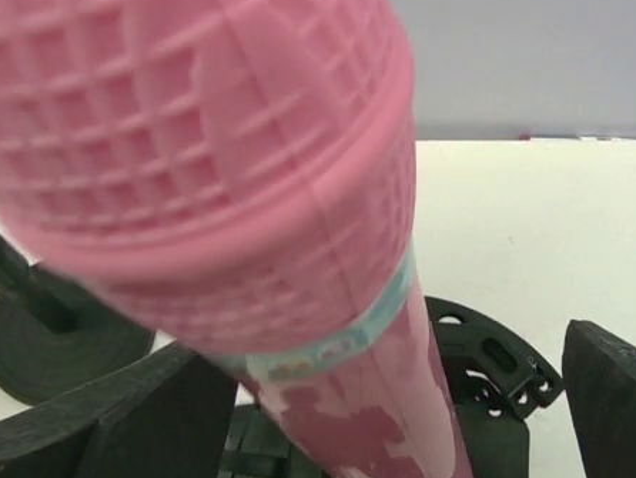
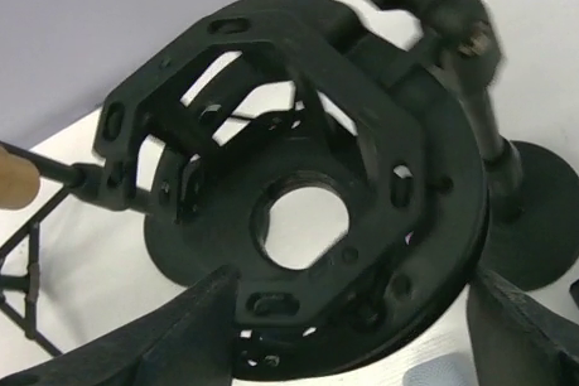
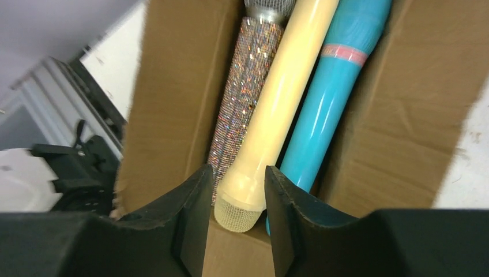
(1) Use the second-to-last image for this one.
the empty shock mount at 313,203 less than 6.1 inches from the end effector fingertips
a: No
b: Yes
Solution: a
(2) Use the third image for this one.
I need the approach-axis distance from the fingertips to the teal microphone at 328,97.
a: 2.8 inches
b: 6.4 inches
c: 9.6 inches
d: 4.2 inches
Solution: a
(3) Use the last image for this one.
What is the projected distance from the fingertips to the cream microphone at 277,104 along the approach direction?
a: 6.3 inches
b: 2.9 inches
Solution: b
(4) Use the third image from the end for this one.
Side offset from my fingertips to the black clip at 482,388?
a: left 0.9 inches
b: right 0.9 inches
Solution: b
